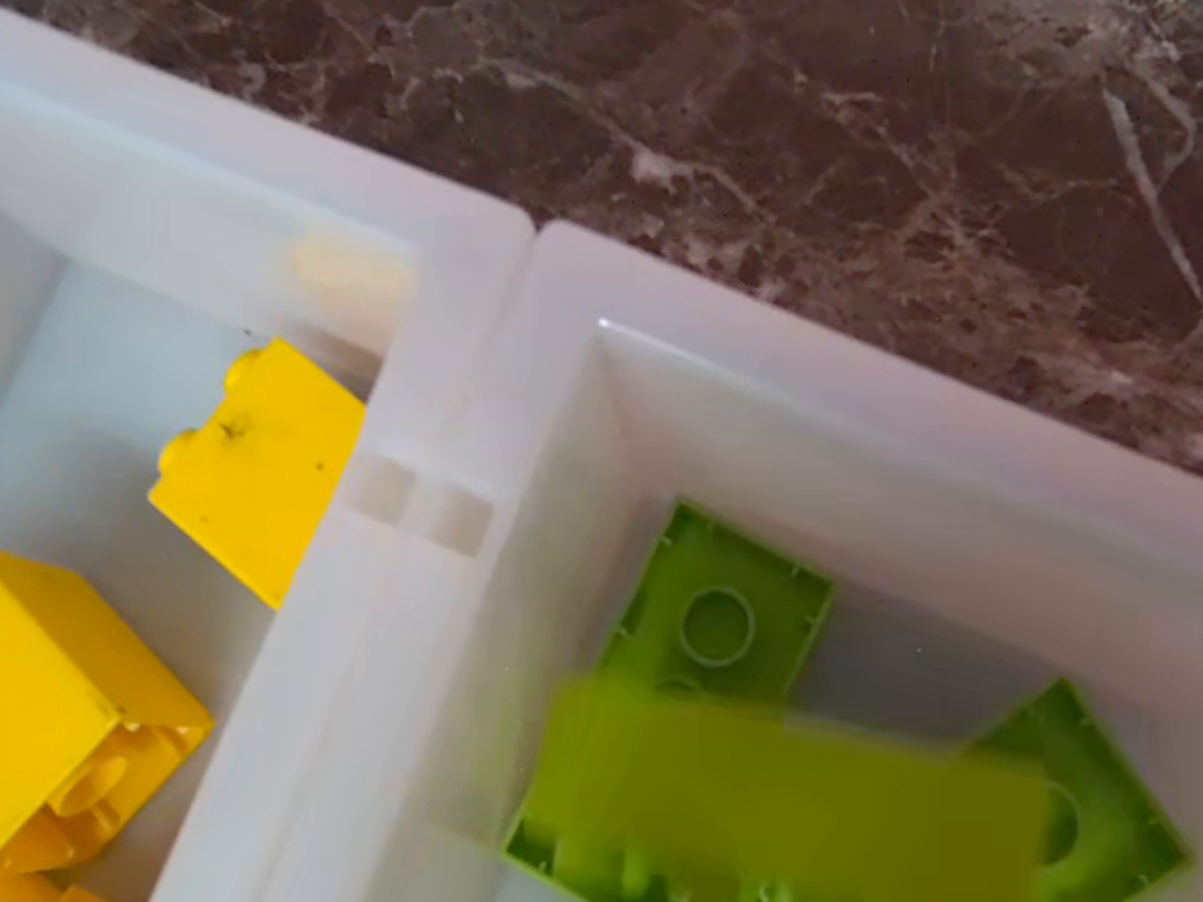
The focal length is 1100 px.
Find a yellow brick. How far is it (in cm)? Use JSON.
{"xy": [249, 478], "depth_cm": 17.0}
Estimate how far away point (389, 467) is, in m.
0.125
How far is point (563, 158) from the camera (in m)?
0.214
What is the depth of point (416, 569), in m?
0.123
